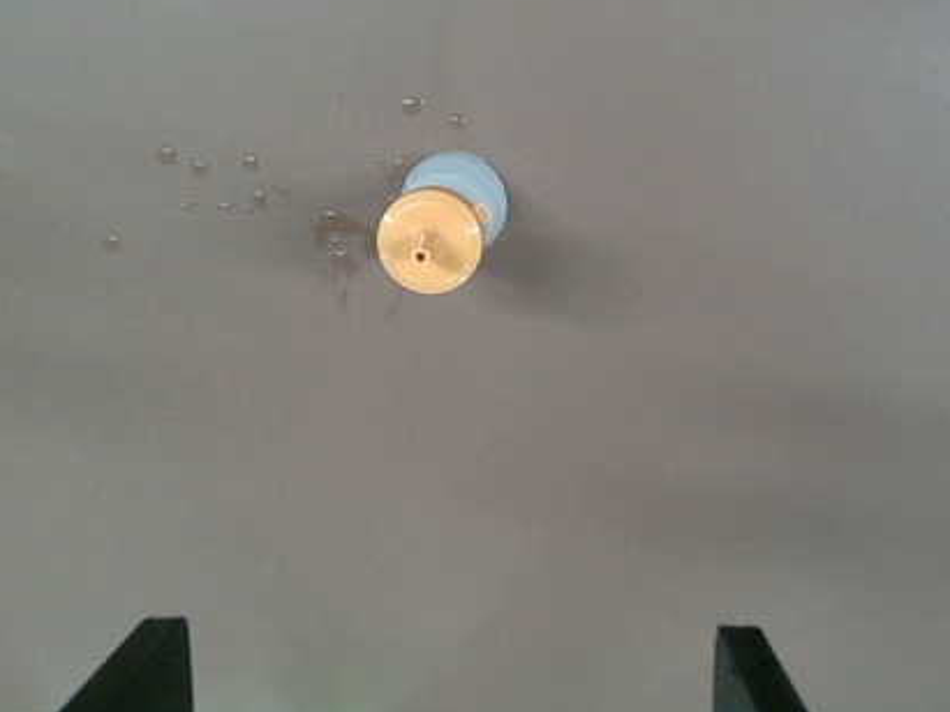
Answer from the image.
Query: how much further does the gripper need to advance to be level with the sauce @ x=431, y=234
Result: Moving straight along its axis, the tool tip reaches the level of the sauce @ x=431, y=234 after 29.2 centimetres.
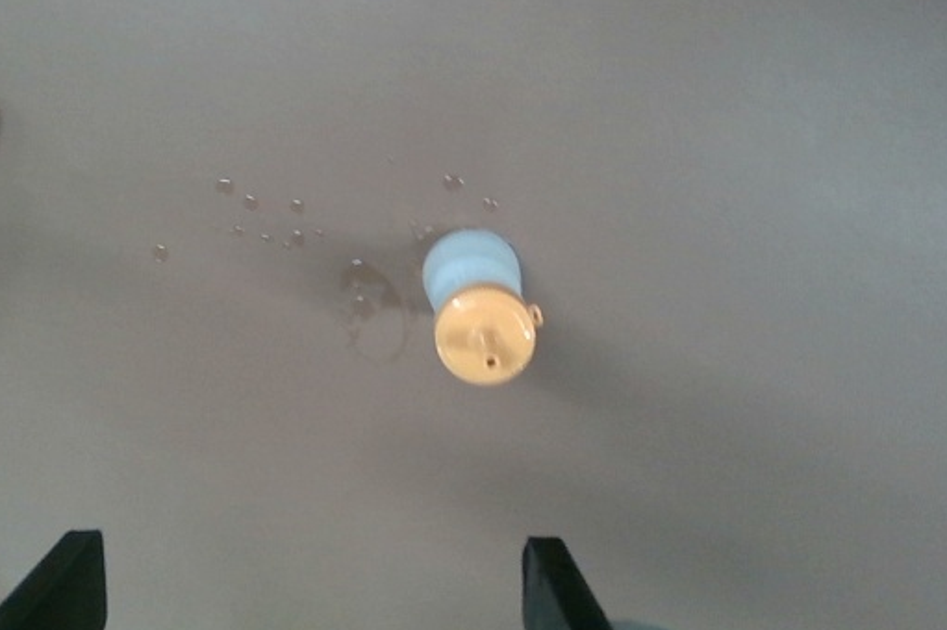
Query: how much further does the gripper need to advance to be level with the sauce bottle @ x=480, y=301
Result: Moving straight along its axis, the tool tip reaches the level of the sauce bottle @ x=480, y=301 after 21.9 centimetres.
